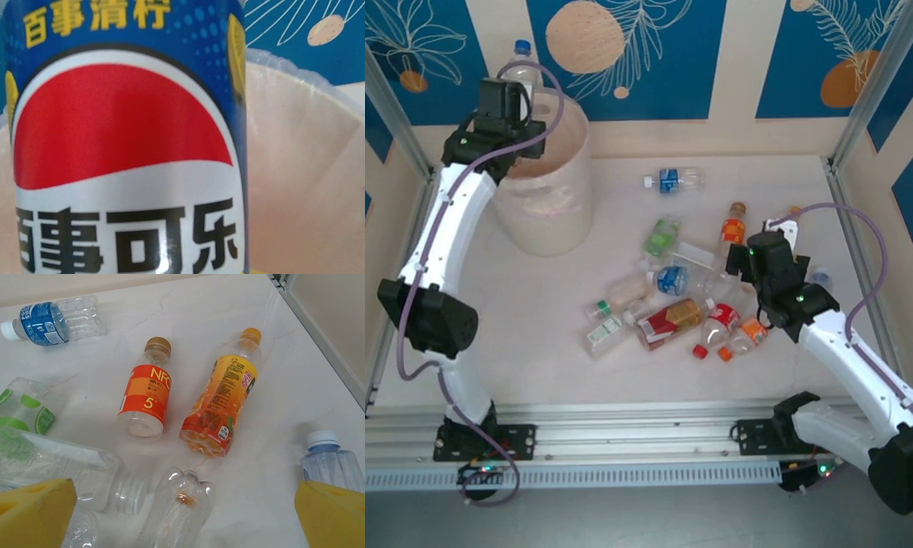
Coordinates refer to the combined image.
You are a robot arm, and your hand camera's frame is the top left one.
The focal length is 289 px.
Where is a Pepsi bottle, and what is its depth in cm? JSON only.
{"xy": [131, 184], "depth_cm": 5.3}
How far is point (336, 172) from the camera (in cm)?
19.0
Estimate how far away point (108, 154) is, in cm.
5.3
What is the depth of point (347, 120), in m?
0.17
